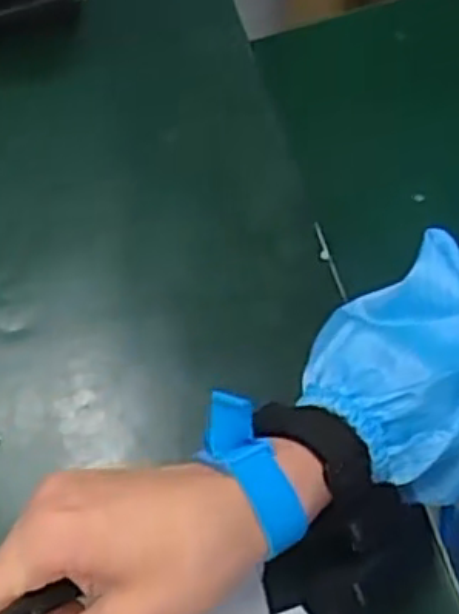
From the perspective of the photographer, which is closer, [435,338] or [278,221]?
[435,338]

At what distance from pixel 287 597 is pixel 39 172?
308 millimetres

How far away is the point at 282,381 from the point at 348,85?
0.55 metres

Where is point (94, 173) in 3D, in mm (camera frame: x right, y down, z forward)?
(-90, -89, 576)

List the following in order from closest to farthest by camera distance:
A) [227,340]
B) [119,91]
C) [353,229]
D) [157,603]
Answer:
1. [157,603]
2. [227,340]
3. [119,91]
4. [353,229]

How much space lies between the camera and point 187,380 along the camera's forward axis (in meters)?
0.49

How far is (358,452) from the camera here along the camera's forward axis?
40.0cm

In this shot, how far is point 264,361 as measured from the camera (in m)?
0.49

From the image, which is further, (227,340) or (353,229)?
(353,229)

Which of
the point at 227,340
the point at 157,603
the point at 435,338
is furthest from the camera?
the point at 227,340

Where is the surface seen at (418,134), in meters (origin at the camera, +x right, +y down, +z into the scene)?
(0.197, -0.180, 0.917)

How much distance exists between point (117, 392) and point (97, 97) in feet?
0.76

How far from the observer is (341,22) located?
98.1 centimetres

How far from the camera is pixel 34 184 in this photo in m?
0.57

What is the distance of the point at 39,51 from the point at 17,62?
0.058 ft

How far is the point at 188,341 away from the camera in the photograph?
1.647 ft

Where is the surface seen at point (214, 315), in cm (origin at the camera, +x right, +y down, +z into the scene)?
(-0.9, 0.4, 50.9)

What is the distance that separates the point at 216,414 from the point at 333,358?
0.07 m

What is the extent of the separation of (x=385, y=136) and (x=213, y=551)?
0.64 m

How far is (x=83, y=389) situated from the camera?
48.6 centimetres

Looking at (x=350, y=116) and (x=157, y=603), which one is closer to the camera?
(x=157, y=603)

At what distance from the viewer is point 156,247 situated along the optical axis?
54.5cm

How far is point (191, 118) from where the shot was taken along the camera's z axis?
0.60m
